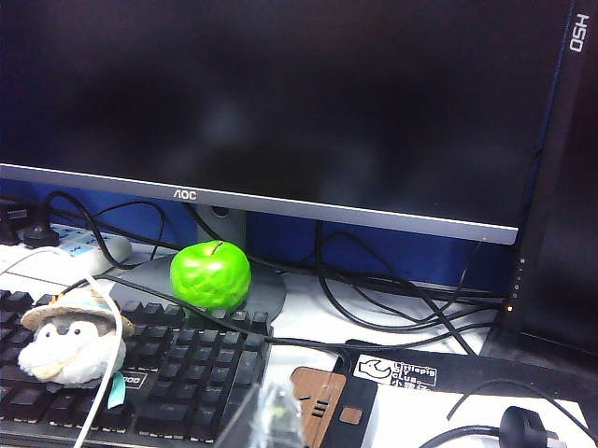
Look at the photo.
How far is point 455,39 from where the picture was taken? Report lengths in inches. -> 13.3 inches
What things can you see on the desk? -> I can see a monitor, a black keyboard, a green apple, a small plush toy wearing a hat, a brown and black object, and several cables.
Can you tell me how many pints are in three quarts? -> There are six pints in three quarts.
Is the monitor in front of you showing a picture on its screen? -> No, the monitor's screen is dark.
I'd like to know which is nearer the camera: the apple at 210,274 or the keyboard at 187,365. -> the keyboard
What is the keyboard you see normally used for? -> A keyboard is normally used for typing text and commands into a computer.
